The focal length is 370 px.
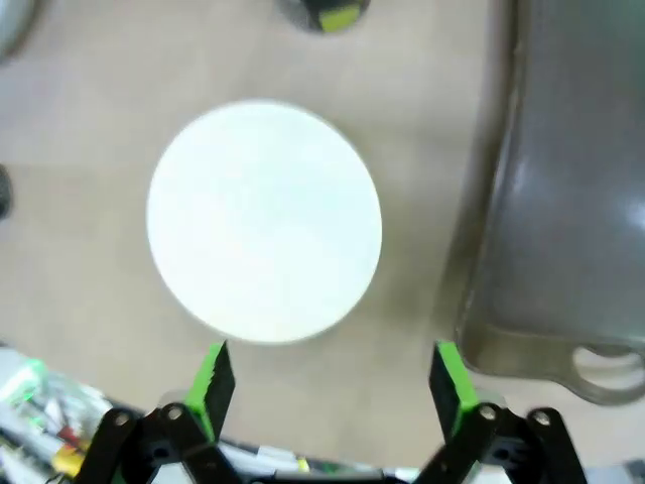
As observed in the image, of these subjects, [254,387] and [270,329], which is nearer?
[270,329]

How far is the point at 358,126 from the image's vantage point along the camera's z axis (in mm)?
191

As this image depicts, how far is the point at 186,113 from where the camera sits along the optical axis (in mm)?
198

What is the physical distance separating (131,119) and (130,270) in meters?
0.104

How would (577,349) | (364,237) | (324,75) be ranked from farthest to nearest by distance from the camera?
(577,349), (324,75), (364,237)

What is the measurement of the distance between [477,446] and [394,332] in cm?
14.4

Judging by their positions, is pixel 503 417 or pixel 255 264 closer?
pixel 503 417

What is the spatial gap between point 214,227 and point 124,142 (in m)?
0.111

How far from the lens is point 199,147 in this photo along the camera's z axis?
0.498 ft

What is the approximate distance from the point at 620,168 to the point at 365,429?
0.254 meters

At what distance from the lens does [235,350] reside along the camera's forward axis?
240 millimetres

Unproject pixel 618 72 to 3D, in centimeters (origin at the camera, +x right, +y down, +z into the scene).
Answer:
(18.3, -11.2, 15.6)

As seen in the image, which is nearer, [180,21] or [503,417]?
[503,417]

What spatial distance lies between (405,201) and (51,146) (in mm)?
257

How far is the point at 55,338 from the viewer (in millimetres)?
265

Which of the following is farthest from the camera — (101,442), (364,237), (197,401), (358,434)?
(358,434)

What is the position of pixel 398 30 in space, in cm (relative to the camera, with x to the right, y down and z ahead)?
(3.9, -12.0, 17.3)

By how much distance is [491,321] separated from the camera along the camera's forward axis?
21.3 centimetres

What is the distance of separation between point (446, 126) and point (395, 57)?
1.86 inches

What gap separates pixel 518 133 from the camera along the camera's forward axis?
0.179 m

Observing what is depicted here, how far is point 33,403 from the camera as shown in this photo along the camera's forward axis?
1.519 feet

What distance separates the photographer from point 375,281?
0.705ft

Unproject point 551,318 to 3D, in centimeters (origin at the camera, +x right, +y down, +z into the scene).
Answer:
(14.8, 4.5, 20.7)
